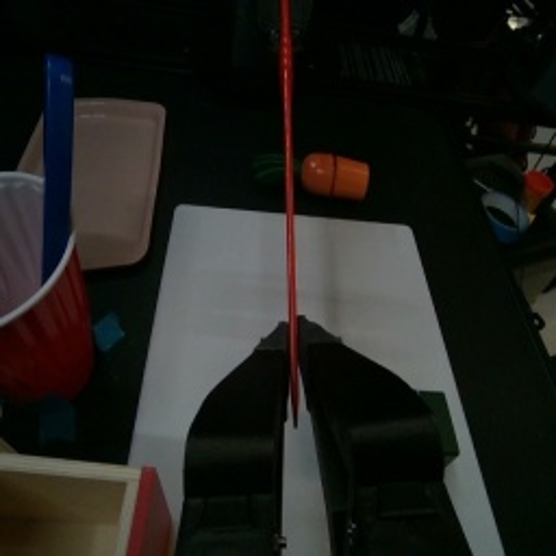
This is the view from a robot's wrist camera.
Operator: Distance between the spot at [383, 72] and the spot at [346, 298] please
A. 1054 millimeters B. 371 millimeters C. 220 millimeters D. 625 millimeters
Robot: B.
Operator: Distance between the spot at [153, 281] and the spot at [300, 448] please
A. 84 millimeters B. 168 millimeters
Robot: B.
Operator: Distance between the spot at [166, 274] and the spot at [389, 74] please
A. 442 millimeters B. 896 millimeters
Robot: A.
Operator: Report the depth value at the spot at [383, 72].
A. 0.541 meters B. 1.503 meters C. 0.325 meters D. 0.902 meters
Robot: A.
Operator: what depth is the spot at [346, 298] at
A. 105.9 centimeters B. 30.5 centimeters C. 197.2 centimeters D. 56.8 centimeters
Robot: B.
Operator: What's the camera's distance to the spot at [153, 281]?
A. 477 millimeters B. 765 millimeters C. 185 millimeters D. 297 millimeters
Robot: D.
